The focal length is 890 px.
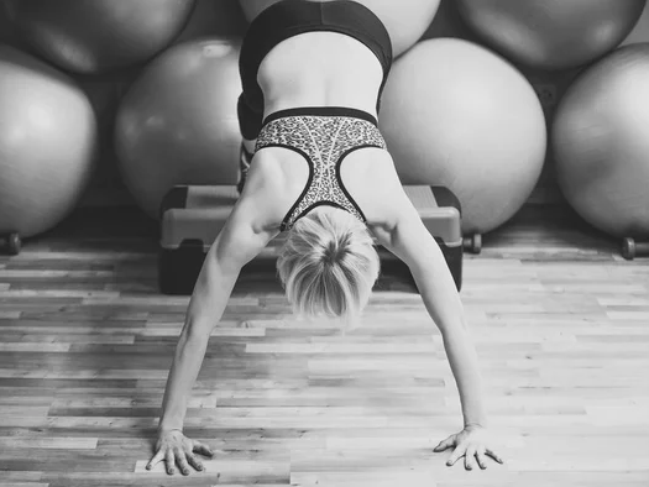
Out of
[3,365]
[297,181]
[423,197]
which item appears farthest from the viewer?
[423,197]

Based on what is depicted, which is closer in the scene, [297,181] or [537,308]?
[297,181]

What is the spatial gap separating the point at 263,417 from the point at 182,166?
1217 millimetres

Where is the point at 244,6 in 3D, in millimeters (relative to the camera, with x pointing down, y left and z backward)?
(-888, 301, -3320)

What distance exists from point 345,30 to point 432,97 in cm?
81

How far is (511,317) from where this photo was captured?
2948 millimetres

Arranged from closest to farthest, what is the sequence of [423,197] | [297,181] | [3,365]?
[297,181] → [3,365] → [423,197]

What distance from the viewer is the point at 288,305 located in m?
3.03

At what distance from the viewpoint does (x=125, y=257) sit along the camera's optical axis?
342 cm

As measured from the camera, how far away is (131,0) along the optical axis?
3.19 meters

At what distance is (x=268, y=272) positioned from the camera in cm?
315

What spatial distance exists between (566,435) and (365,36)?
1.20 metres

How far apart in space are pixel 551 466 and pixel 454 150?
4.41ft

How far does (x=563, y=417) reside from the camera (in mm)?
2375

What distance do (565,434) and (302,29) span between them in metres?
1.29

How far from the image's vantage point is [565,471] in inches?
84.3

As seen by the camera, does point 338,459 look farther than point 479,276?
No

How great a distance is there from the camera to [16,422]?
2.33 meters

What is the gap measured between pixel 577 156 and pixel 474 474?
1609 millimetres

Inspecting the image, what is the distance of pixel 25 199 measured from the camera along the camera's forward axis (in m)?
3.24

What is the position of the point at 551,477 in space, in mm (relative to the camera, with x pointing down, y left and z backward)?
(558, -542, -2118)

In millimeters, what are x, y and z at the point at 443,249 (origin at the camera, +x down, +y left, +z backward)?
(19, -409, -3057)
